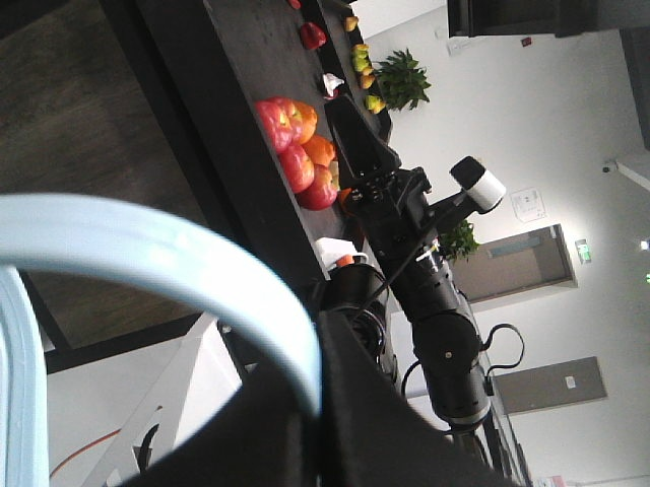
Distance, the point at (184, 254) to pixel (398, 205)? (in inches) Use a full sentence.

The point at (184, 254) and pixel (398, 205) sit about 14.3 inches from each other.

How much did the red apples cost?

I can't tell their price from the photo.

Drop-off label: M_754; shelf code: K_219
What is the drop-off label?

The drop-off label is M_754.

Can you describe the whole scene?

The view is tilted sideways in a room with white walls, with dark shelves carrying red, orange and yellow fruit. A black robot arm with cables stands near the middle, and some green plants are behind it. A pale blue curved object fills much of the left foreground.

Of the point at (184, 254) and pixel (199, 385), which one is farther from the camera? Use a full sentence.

Depth comparison of pixel (199, 385) and the point at (184, 254): the farther is pixel (199, 385).

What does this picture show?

It shows a tilted indoor view of a black robot arm beside dark shelves holding red and orange fruit, with a pale blue curved object close to the camera.

